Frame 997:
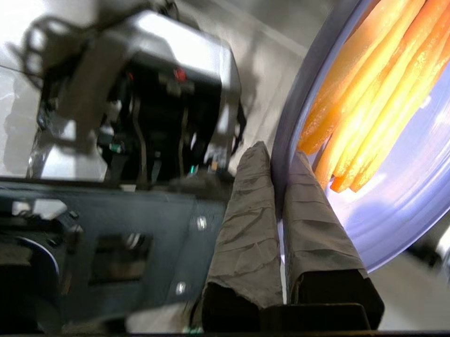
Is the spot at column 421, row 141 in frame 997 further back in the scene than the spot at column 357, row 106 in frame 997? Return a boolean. True
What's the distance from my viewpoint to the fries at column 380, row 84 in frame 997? The camera sees the fries at column 380, row 84 in frame 997 at a depth of 142 mm.
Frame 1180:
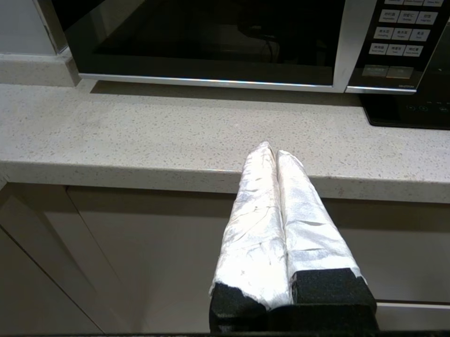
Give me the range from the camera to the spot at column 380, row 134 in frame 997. The range from the camera to the spot at column 380, row 134 in frame 997 is 159 mm.
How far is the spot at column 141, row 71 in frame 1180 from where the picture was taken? In camera coordinates, the spot at column 141, row 71 in frame 1180 has a depth of 438 mm.
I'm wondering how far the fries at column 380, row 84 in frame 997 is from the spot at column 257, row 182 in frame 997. Taking depth into account, the spot at column 257, row 182 in frame 997 and the fries at column 380, row 84 in frame 997 are 85 mm apart.
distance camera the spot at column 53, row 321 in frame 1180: The spot at column 53, row 321 in frame 1180 sits 539 mm from the camera.
